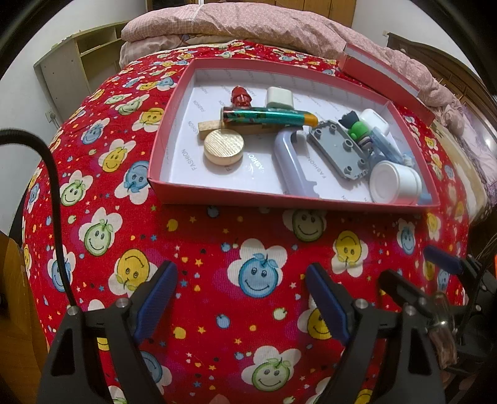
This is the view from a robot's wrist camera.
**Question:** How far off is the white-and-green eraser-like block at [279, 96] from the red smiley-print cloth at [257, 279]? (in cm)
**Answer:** I get 15.1cm.

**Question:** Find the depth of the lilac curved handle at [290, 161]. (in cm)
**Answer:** The lilac curved handle at [290, 161] sits about 12.9cm away.

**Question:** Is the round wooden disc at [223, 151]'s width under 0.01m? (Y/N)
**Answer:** N

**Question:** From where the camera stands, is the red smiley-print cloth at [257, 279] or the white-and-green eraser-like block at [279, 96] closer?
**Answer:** The red smiley-print cloth is nearer the lens.

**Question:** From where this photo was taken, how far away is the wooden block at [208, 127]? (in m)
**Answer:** Maybe 0.141m.

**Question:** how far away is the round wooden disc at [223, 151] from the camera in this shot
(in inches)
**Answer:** It's 5.3in away.

